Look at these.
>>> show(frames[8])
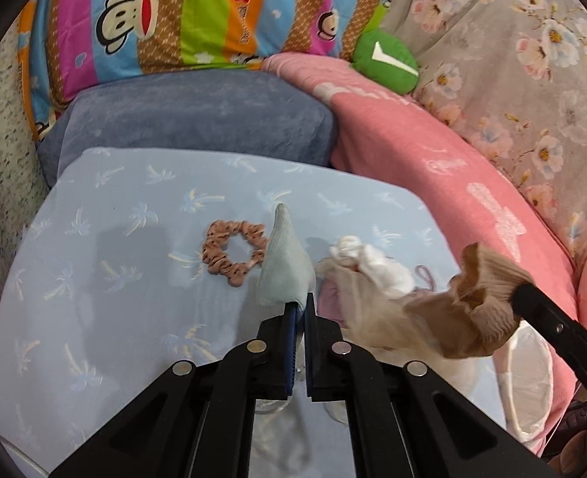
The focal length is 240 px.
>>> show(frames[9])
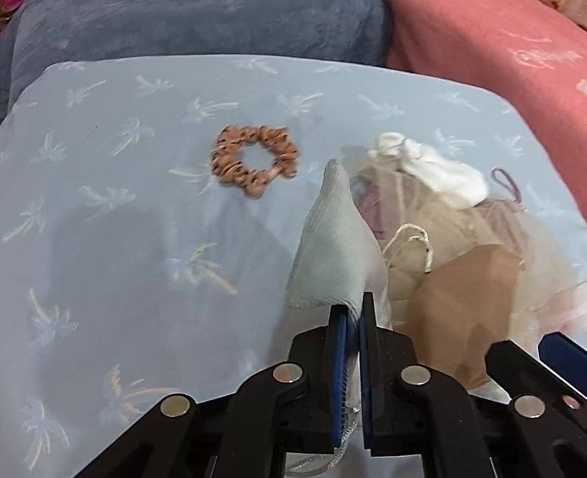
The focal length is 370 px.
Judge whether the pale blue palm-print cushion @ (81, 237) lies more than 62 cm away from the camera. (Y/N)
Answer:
N.
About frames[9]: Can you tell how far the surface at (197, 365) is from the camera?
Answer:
21.0 cm.
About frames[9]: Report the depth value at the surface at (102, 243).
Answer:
24.7 cm.
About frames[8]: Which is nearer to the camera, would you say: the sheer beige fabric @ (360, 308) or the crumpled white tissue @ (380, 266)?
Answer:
The sheer beige fabric.
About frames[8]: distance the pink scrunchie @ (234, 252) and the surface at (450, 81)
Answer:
116.3 cm.
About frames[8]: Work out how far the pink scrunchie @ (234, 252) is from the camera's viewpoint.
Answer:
24.7 cm.
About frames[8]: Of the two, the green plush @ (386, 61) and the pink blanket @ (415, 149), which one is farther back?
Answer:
The green plush.
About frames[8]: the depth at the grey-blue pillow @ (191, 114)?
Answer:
42.0 cm.
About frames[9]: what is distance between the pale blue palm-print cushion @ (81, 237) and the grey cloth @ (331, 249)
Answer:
21.9 cm.
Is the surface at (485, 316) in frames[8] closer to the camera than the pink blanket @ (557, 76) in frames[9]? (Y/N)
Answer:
Y.
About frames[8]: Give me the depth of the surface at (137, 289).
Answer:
19.4 cm.
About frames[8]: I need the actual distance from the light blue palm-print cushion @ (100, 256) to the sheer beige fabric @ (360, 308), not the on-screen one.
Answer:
26.4 cm.
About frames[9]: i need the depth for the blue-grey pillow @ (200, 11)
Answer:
48.0 cm.
